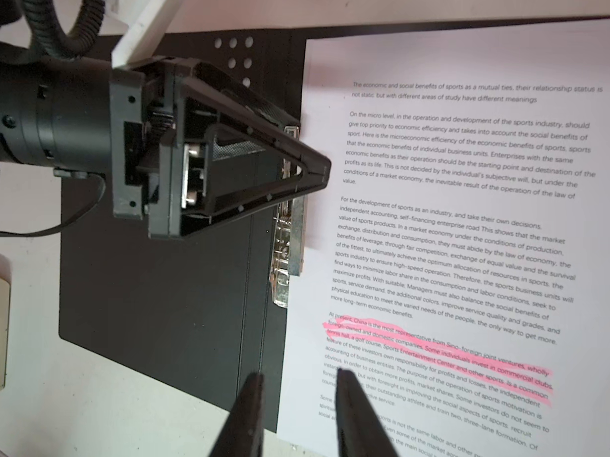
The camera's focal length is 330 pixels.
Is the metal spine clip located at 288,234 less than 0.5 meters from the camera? Yep
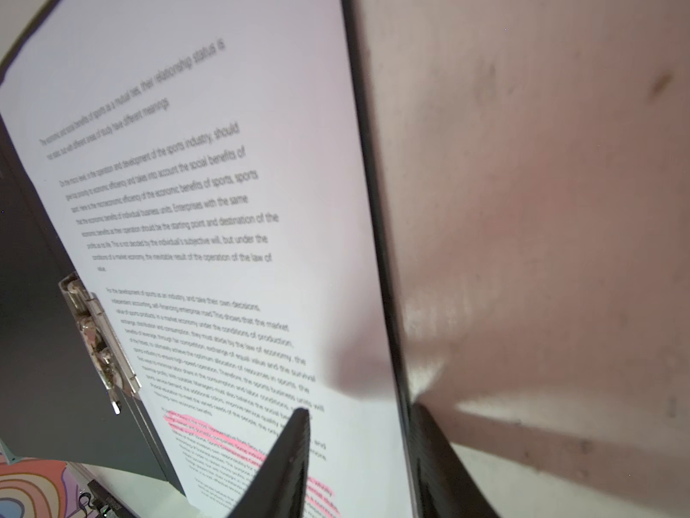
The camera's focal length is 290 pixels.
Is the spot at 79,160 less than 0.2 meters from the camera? Yep
